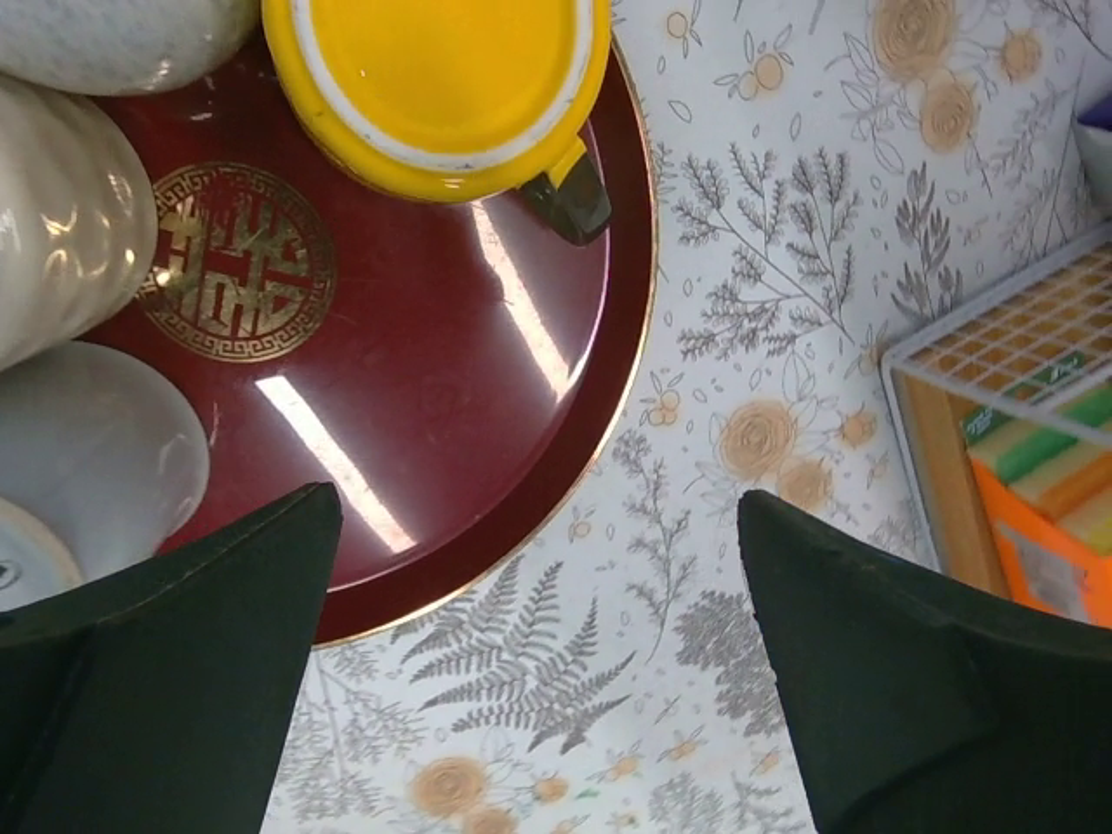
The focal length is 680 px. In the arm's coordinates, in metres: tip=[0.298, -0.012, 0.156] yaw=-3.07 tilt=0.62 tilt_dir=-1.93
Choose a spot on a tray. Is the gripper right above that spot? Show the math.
Tray: at (426, 357)
Going straight down, the gripper lands at: (445, 364)
Error right in the image ≈ -0.008 m
Error up in the image ≈ 0.004 m
Image right, in the arm's axes = (cos(yaw), sin(yaw)) = (cos(-3.07), sin(-3.07)) = (-0.997, -0.072)
Image up, in the arm's axes = (-sin(yaw), cos(yaw)) = (0.072, -0.997)
Move = error right * image right + error up * image up = -0.008 * (-0.997, -0.072) + 0.004 * (0.072, -0.997) = (0.008, -0.003) m
Goal = tip + move = (0.298, -0.012) + (0.008, -0.003) = (0.306, -0.015) m
Distance to move = sqrt(0.008^2 + (-0.003)^2) = 0.009 m
Lined up (within 0.02 m)? 0.009 < 0.02, so yes
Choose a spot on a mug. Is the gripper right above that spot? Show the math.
Mug: at (101, 442)
Going straight down, the gripper lands at: (445, 364)
Error right in the image ≈ -0.112 m
Error up in the image ≈ -0.007 m
Image right, in the arm's axes = (cos(yaw), sin(yaw)) = (cos(-3.07), sin(-3.07)) = (-0.997, -0.072)
Image up, in the arm's axes = (-sin(yaw), cos(yaw)) = (0.072, -0.997)
Move = error right * image right + error up * image up = -0.112 * (-0.997, -0.072) + (-0.007) * (0.072, -0.997) = (0.111, 0.015) m
Goal = tip + move = (0.298, -0.012) + (0.111, 0.015) = (0.409, 0.003) m
Distance to move = sqrt(0.111^2 + 0.015^2) = 0.112 m
Lined up (within 0.02 m)? 0.112 >= 0.02, so no
